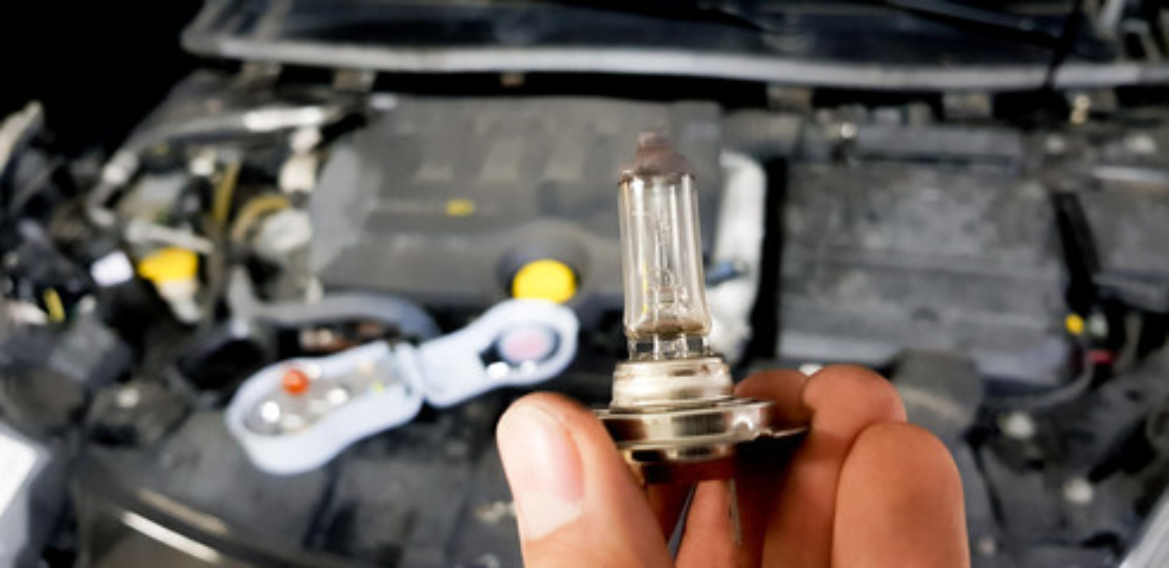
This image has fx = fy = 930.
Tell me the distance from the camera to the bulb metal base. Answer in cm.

Around 12.0 centimetres.

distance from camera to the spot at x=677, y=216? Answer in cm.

Roughly 16.6 centimetres.

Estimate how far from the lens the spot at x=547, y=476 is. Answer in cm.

About 12.7 centimetres.

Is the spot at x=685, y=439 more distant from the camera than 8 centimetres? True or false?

True

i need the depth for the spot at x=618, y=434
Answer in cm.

Roughly 12.7 centimetres.

